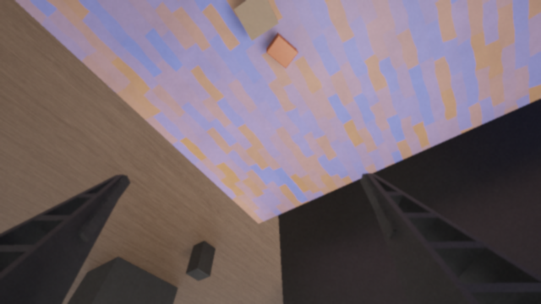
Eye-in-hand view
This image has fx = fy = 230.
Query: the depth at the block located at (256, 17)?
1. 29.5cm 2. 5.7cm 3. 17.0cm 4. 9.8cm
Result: 1
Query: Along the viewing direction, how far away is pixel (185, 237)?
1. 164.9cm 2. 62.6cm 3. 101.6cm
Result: 1
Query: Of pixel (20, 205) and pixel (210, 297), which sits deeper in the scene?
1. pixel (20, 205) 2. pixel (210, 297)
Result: 2
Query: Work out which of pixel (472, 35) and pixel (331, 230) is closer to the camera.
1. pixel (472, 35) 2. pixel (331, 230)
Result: 1
